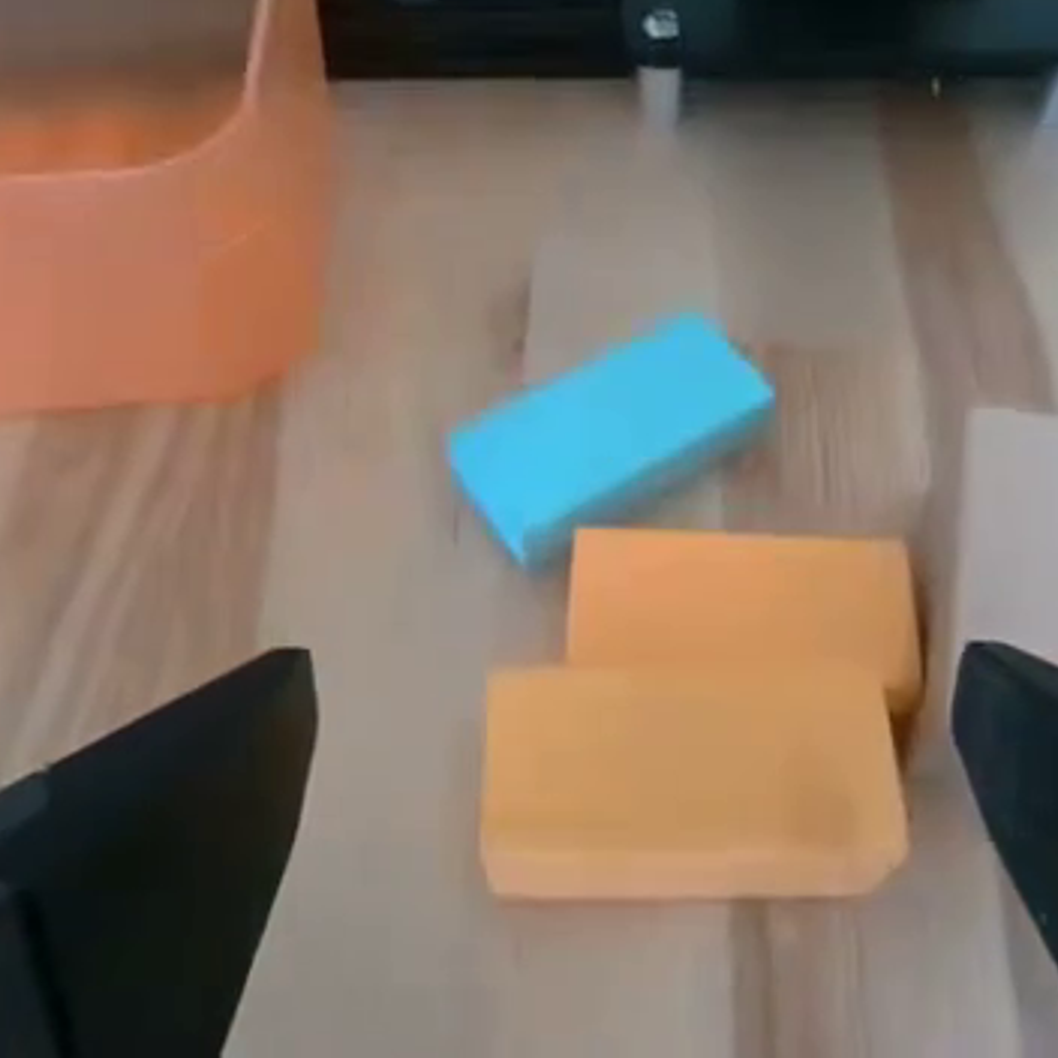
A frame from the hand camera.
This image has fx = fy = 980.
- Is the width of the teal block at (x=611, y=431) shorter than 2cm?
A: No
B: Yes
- A
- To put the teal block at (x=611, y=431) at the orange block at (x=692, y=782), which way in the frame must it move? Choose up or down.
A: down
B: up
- A
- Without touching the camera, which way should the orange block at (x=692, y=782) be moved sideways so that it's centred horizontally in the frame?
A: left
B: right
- A
